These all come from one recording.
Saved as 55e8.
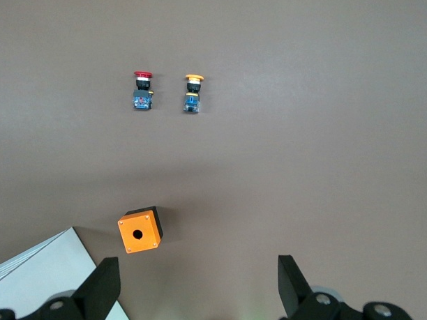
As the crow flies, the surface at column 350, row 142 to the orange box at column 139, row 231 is 51.8 cm.
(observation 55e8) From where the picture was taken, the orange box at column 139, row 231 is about 60.4 cm away.
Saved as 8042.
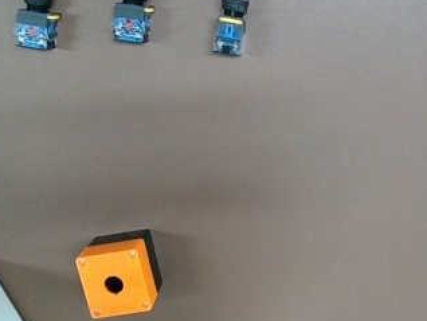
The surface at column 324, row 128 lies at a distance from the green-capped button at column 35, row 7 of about 34.5 cm.
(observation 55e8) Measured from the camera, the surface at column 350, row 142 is 61.2 cm away.
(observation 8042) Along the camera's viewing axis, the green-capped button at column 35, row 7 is 58.7 cm out.
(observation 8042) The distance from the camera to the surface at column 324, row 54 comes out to 58.2 cm.
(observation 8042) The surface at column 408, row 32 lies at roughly 56.4 cm from the camera.
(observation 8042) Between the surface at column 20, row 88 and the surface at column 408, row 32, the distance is 45.1 cm.
